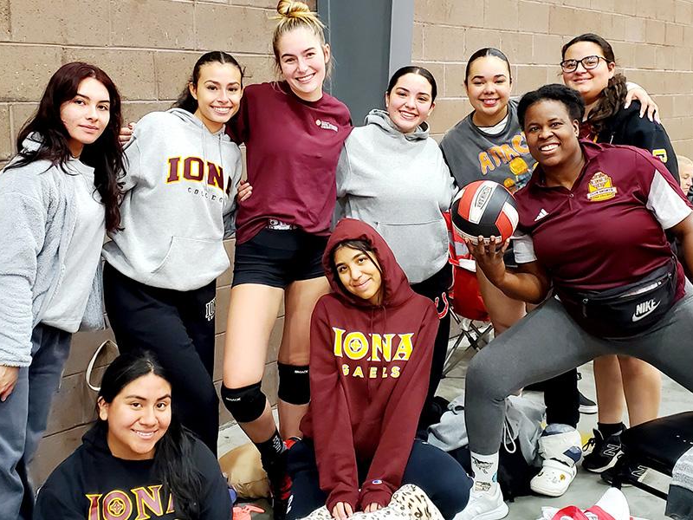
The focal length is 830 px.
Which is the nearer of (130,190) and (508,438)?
(130,190)

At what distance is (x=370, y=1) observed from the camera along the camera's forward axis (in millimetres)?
3595

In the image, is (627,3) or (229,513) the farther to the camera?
(627,3)

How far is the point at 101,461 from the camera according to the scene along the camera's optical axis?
2143mm

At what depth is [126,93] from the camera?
3142 mm

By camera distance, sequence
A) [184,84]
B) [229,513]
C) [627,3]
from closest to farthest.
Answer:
[229,513]
[184,84]
[627,3]

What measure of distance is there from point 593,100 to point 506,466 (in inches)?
56.9

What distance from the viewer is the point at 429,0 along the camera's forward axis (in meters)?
4.34

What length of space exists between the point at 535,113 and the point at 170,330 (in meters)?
1.31

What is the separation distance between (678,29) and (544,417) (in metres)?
4.79

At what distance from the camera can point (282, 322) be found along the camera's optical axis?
3.91 meters

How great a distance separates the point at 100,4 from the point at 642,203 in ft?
6.59

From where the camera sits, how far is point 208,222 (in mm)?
2518

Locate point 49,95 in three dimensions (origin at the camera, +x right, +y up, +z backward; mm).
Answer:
(-777, 430, -2162)

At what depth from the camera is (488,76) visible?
2926 mm

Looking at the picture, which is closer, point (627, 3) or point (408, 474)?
point (408, 474)

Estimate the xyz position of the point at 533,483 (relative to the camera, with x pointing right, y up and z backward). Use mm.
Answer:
(675, -806, -3000)

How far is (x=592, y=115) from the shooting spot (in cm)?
318

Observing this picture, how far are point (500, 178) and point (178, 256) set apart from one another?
1186 mm

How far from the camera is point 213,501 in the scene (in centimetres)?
222

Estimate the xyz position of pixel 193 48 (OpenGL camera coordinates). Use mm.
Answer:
(-614, 851, -3321)

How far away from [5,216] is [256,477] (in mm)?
1373

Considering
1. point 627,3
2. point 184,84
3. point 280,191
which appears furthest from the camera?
point 627,3
